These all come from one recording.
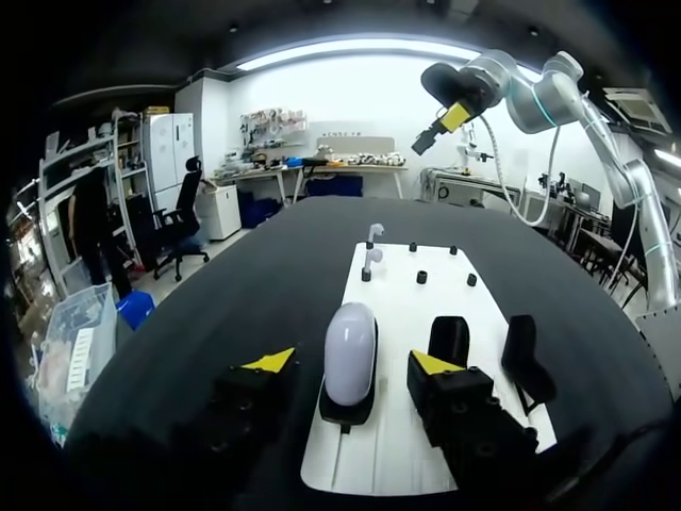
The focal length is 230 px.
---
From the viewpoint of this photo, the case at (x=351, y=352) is 9.5 cm away.
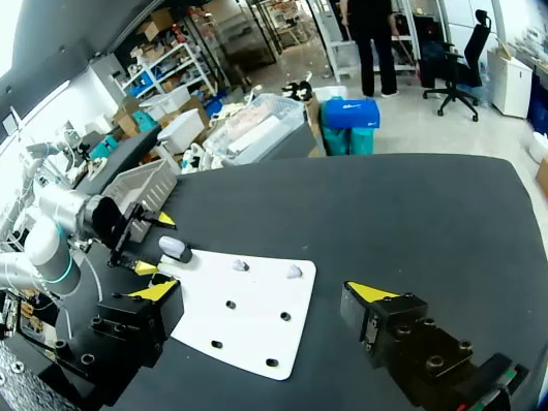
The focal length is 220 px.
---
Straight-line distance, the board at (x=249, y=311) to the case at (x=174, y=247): 15.8 cm.
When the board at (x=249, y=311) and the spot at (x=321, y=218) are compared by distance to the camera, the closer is the board at (x=249, y=311).
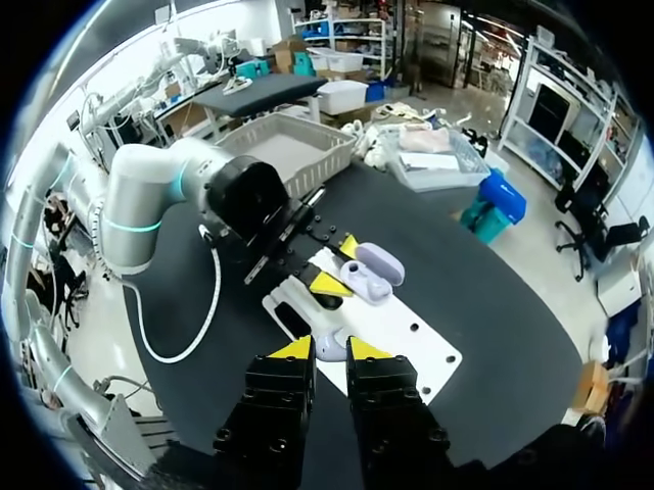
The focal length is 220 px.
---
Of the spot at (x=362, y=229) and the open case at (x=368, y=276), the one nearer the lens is the open case at (x=368, y=276).
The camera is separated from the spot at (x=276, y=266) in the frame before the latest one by 29.3 cm.
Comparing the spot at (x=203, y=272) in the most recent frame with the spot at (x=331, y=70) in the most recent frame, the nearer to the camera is the spot at (x=203, y=272) in the most recent frame.
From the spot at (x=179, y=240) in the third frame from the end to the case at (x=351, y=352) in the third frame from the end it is 244.2 cm.
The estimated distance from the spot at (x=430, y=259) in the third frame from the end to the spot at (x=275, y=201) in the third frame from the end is 289.9 cm.
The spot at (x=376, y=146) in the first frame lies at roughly 265.2 cm from the camera.
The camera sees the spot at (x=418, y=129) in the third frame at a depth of 83.6 cm.
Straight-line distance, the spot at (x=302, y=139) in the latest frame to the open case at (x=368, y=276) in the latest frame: 54.7 cm.
